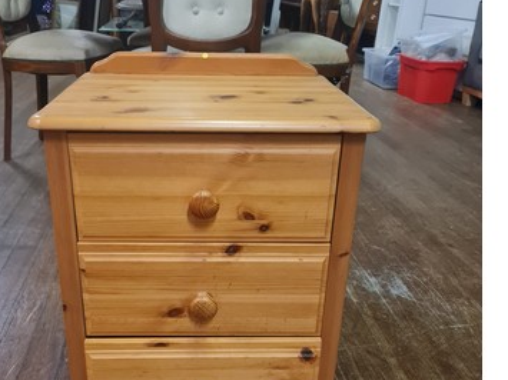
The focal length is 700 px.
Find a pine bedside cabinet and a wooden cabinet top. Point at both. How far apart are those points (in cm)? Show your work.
Pine bedside cabinet: pixel (203, 240), depth ~ 100.1 cm
Wooden cabinet top: pixel (203, 97), depth ~ 101.2 cm
Gap across the image ~ 20.7 cm
Depth gap = 101.2 - 100.1 = 1.1 cm
Distance = sqrt(gap across the image**2 + depth gap**2) = sqrt(20.7**2 + 1.1**2) = 20.7 cm
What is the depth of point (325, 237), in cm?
100.2
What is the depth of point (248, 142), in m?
0.965
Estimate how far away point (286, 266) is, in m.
1.012
